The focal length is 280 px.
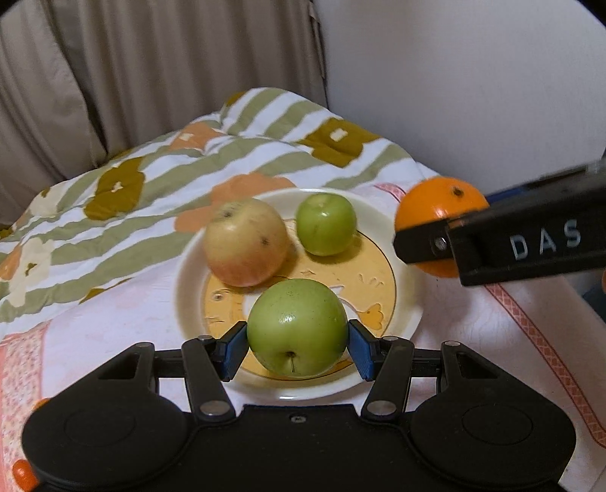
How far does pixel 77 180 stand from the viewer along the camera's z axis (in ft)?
2.64

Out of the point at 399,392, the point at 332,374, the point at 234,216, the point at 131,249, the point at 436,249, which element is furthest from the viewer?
the point at 131,249

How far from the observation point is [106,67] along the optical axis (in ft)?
2.33

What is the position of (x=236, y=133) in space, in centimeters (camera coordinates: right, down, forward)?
(-21.9, -46.4, 92.1)

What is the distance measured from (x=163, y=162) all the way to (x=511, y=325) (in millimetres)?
843

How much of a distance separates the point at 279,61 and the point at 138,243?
1048 mm

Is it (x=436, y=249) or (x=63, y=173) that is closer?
(x=436, y=249)

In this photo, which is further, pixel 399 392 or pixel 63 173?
pixel 63 173

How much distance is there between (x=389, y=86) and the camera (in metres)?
0.83

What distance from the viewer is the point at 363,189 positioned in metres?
0.32

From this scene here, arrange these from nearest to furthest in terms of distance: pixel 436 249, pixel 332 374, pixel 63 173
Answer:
1. pixel 436 249
2. pixel 332 374
3. pixel 63 173

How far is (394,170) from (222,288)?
1.586 feet

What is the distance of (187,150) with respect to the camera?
77.6 cm

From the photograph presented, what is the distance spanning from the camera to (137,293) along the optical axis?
0.840 feet

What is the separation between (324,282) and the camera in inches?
9.24

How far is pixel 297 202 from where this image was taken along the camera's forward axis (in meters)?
0.28

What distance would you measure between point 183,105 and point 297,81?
548 mm

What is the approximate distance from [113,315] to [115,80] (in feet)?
3.65

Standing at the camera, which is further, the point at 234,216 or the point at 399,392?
the point at 234,216

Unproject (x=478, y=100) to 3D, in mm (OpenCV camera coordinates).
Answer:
(484, -436, 547)

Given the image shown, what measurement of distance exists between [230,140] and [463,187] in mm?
749

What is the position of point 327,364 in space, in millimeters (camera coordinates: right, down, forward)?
(14, 49, 132)

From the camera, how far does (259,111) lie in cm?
88.1
